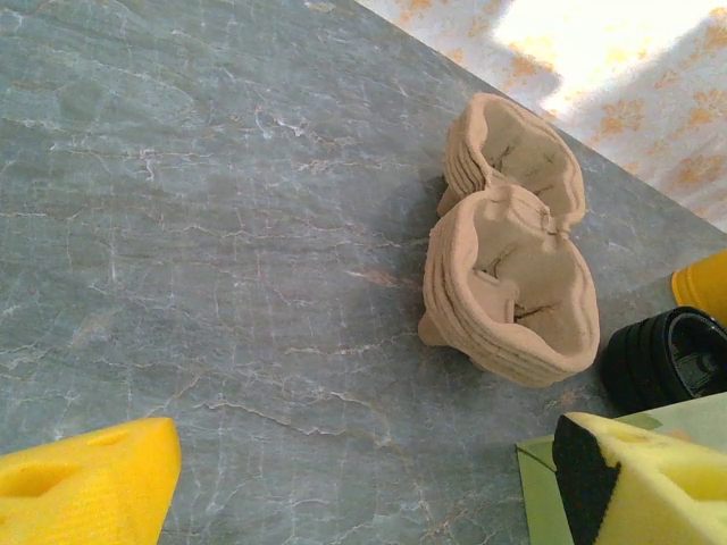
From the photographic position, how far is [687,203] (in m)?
0.62

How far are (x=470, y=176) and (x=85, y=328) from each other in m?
0.23

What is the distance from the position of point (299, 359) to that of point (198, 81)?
20.2 centimetres

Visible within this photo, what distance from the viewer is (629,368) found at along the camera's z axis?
31.8 cm

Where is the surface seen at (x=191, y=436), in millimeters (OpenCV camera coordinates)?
(-75, 74, 201)

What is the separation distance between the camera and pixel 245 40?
0.34 metres

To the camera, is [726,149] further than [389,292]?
Yes

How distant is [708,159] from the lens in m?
0.56

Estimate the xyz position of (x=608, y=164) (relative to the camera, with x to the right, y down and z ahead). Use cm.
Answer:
(30.7, -13.4, 54.4)

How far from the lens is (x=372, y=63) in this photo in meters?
0.41

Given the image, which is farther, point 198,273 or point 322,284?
point 322,284

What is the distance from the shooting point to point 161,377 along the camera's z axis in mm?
207

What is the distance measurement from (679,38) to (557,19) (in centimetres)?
12.8

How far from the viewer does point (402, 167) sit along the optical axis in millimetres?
358

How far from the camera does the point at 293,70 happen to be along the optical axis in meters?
0.35

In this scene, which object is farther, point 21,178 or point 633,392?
point 633,392

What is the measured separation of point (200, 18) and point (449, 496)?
0.37m

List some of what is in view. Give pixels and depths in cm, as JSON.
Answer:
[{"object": "brown pulp cup carriers", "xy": [510, 273], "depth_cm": 29.8}]
